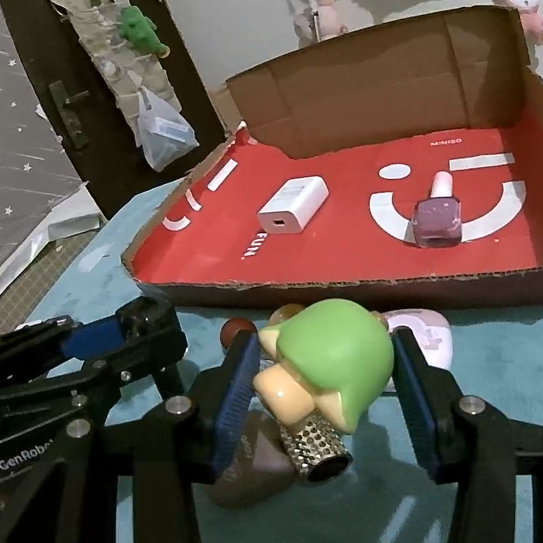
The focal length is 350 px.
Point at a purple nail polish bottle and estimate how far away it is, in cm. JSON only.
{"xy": [438, 216], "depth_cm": 23.3}
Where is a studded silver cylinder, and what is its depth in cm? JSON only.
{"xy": [320, 458], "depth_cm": 13.3}
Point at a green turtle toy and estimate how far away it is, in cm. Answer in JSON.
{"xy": [332, 351], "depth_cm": 9.7}
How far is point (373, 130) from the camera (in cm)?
39.7
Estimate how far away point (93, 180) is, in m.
0.981
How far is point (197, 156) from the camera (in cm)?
145.7
